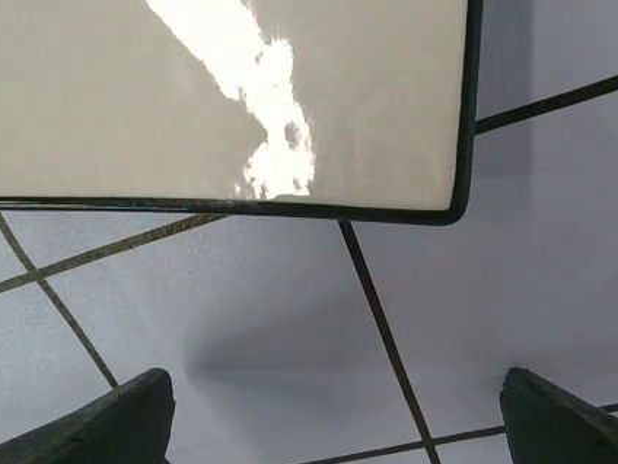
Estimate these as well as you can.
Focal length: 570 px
Query: how far is the cloth at <602, 257> off the gripper centerline, left or right? [cm] Tell me briefly.
Result: Close to 6.3 cm right.
Query: How far forward, along the gripper's axis, is the cloth at <602, 257> from the tips of the jaws? [cm] Tell me briefly.
Result: Approx. 1.3 cm.
